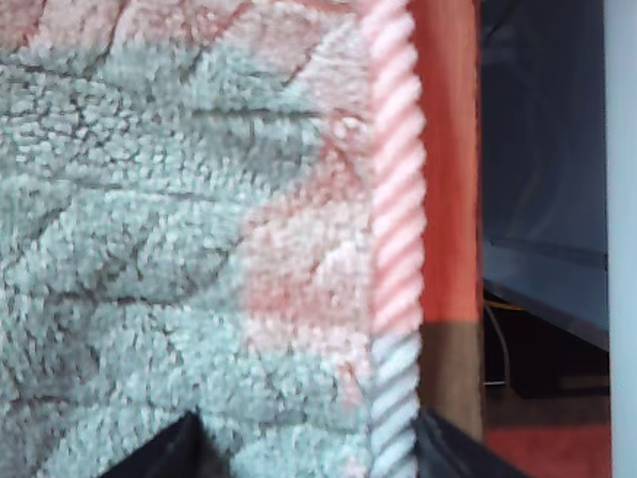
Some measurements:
The spot at pixel (434, 437) is less than 0.2m from camera, true? Write 1 for yes and 0 for no.
=> 1
need distance the spot at pixel (434, 437) to the spot at pixel (338, 323)
=> 0.03m
What is the depth value of the spot at pixel (279, 54)?
=> 0.13m
If I'm looking through this camera, how far away is the spot at pixel (314, 241)?
=> 0.12m
